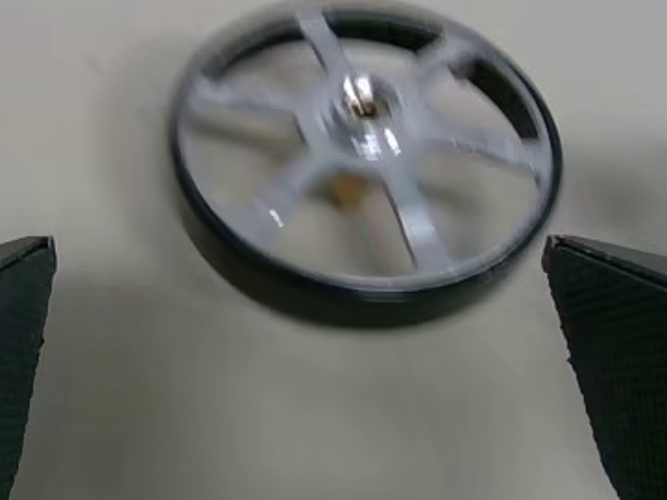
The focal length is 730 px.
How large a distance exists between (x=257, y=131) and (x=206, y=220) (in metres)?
0.046

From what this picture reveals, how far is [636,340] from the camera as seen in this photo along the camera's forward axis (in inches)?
3.35

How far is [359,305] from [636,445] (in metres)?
0.064

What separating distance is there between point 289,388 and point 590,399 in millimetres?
59

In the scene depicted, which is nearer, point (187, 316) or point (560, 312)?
point (560, 312)

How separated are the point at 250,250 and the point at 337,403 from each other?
0.109ft

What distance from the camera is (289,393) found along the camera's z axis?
13.7 centimetres

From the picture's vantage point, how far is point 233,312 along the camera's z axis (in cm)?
14.8

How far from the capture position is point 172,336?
0.448ft

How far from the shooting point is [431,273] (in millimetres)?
140

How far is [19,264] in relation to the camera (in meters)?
0.084

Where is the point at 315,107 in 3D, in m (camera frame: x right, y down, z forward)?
(-0.004, -0.031, 0.159)

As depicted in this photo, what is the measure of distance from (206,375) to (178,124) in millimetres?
56

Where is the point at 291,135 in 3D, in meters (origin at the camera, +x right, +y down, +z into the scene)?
(-0.011, -0.030, 0.186)

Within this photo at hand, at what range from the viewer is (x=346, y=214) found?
177 millimetres

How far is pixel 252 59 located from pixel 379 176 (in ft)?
0.160

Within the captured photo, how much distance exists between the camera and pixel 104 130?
0.166 meters

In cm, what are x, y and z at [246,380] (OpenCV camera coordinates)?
(-1.6, 2.4, 13.6)

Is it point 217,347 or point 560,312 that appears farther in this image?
point 217,347

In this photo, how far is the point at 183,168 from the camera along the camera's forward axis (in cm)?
14.9
